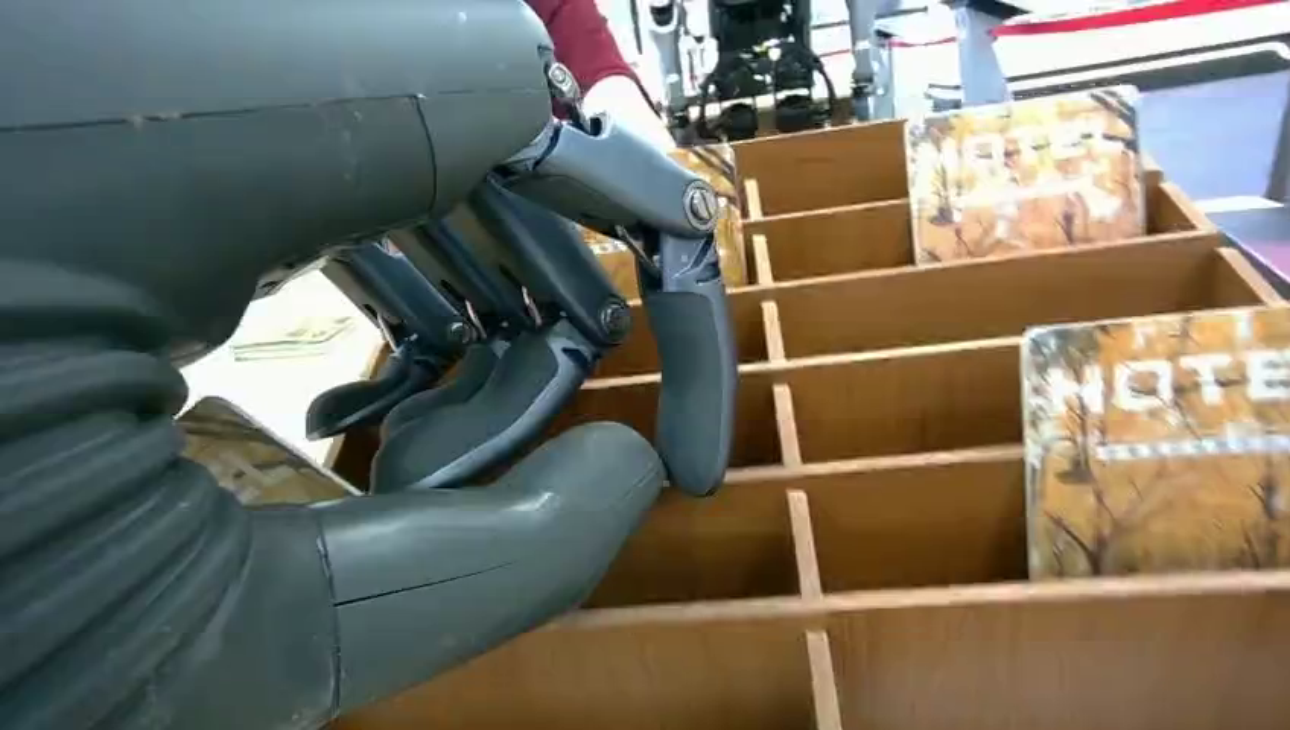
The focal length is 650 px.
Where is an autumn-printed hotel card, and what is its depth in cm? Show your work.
Position in the image: (1023, 166)
Endpoints: (910, 190), (1141, 160)
Apparent span = sqrt((1141 - 910)^2 + (190 - 160)^2) = 233 px
Physical span: about 5.5 cm
Distance = focal length * physical span / apparent span = 650 * 5.5 / 233 = 15.3 cm
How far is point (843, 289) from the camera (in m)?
0.15
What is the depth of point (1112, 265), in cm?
14.5
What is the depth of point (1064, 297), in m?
0.15
